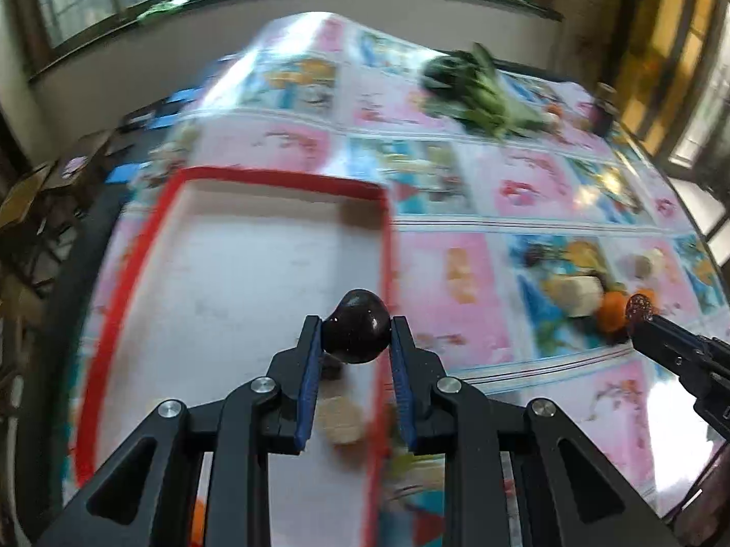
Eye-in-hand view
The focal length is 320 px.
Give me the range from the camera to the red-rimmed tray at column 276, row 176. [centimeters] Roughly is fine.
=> The red-rimmed tray at column 276, row 176 sits about 27 centimeters away.
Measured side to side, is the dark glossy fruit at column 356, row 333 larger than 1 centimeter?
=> Yes
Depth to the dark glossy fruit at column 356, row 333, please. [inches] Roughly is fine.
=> Estimated at 4 inches.
